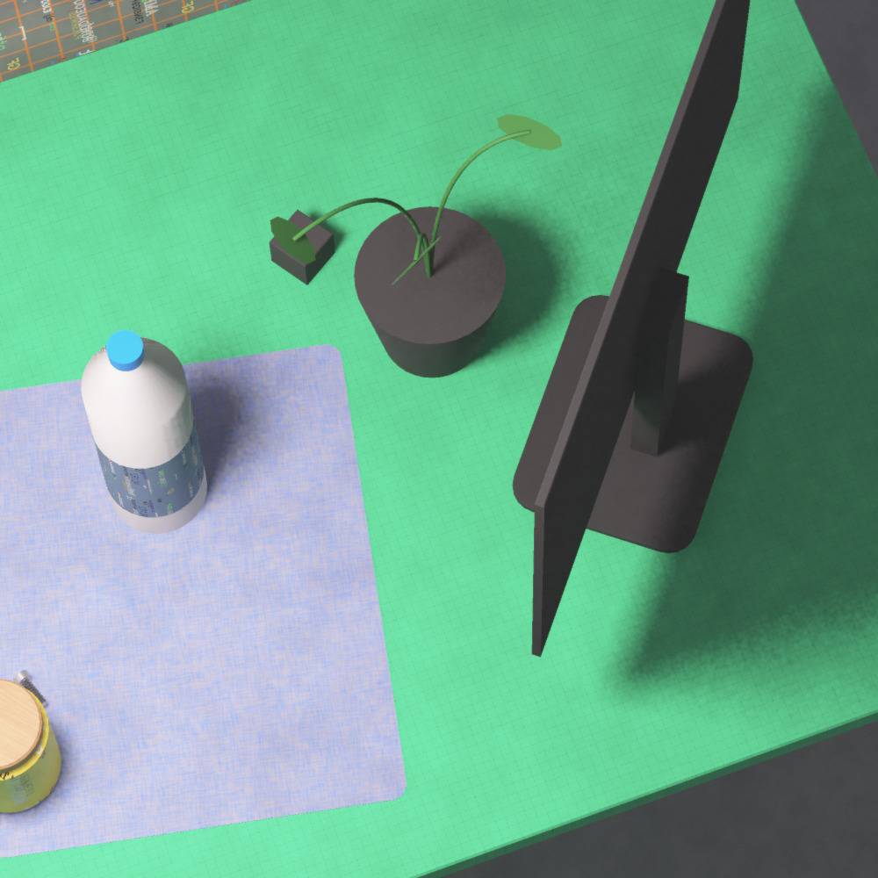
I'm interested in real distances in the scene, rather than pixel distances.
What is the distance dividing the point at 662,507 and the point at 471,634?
0.206 meters

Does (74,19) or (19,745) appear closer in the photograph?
(19,745)

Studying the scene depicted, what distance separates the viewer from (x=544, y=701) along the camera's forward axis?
319.4 centimetres

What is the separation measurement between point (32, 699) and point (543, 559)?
0.490 m

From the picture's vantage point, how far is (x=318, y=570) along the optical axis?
324.3cm

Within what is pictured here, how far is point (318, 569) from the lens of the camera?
3244 mm

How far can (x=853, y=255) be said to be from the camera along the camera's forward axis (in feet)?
10.999

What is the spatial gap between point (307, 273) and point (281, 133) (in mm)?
159

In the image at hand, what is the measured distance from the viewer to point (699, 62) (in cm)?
289.8

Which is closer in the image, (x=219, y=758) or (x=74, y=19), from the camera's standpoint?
(x=219, y=758)

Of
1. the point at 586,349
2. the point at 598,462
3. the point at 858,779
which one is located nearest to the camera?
the point at 598,462

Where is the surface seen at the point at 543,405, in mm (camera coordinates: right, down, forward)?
(94, -30, 3290)

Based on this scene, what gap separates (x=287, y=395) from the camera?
3308 mm

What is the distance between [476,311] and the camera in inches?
126.21

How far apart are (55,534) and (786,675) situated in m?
0.659

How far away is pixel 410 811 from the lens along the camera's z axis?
10.360ft

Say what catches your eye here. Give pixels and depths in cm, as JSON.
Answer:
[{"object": "bottle", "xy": [145, 433], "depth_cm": 304.7}, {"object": "bolt", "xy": [28, 685], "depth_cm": 319.5}]

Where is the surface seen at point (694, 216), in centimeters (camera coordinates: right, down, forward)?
(22.5, -19.6, 321.6)
